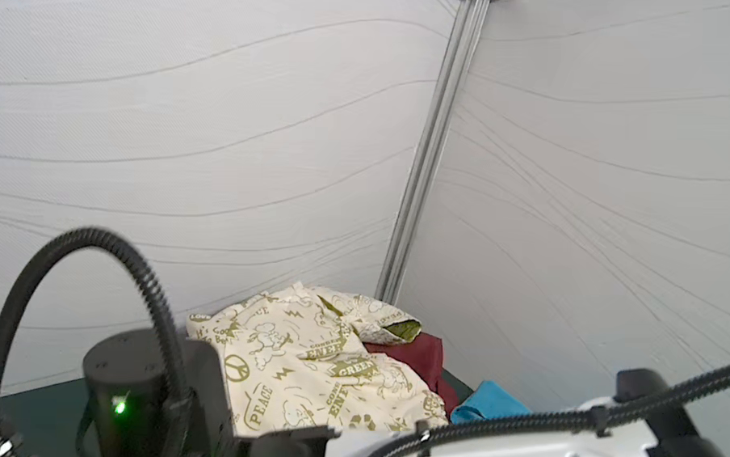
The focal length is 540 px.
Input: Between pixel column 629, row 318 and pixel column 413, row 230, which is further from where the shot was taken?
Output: Pixel column 413, row 230
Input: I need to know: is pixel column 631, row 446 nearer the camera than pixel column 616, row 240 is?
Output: Yes
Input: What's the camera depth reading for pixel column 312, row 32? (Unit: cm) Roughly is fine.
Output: 72 cm
